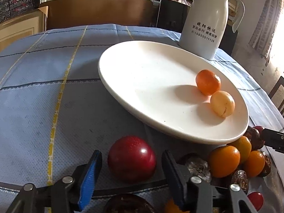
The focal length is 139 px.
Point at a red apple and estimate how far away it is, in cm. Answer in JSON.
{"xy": [131, 161], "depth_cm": 9.6}
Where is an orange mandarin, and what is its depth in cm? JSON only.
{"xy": [208, 82], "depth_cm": 19.1}
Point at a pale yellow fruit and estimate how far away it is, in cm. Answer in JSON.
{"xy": [222, 104], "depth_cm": 17.0}
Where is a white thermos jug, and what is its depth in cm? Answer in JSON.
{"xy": [207, 16], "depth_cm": 28.2}
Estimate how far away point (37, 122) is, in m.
0.143
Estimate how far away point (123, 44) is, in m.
0.234
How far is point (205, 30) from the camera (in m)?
0.312
